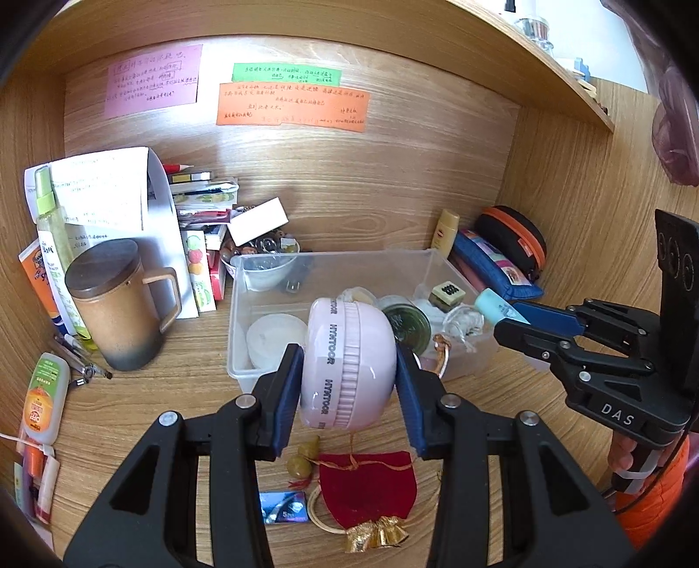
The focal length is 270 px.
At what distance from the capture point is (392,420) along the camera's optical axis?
0.225 m

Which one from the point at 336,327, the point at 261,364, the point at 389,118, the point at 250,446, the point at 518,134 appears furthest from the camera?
the point at 518,134

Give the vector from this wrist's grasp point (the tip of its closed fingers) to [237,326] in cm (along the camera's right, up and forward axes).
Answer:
(-9.4, -0.1, 7.8)

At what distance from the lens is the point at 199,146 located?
0.284 m

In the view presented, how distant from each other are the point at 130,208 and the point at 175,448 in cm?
19.1

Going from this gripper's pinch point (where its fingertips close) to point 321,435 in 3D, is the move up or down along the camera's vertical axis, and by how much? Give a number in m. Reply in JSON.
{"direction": "down", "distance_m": 0.097}

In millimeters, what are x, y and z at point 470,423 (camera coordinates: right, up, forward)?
(35, -41, 65)

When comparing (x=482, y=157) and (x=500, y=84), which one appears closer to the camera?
(x=500, y=84)

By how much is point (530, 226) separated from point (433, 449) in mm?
450

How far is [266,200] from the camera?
1.193ft

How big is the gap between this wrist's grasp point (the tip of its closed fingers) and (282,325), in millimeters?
149

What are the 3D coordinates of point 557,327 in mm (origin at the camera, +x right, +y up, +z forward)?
(142, -31, 142)

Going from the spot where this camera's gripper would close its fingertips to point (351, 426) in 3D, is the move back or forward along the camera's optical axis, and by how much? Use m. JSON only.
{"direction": "back", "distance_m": 0.028}

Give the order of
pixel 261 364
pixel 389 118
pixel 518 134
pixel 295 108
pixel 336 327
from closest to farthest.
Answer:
1. pixel 336 327
2. pixel 261 364
3. pixel 295 108
4. pixel 389 118
5. pixel 518 134

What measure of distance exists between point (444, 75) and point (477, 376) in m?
0.442

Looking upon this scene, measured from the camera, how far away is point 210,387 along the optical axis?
0.726 ft

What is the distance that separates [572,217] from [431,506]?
1.496ft

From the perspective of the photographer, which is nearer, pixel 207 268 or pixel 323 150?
pixel 207 268

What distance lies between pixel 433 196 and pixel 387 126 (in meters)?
0.158

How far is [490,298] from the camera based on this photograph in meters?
0.161

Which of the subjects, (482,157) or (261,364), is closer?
(261,364)

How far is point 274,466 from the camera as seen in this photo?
6.80 inches

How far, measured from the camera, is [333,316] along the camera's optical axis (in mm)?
105

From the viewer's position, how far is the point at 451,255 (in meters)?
0.497

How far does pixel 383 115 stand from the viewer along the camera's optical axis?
340 millimetres

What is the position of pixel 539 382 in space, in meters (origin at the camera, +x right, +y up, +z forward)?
(0.250, -0.132, 0.272)

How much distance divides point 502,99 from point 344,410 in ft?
1.814
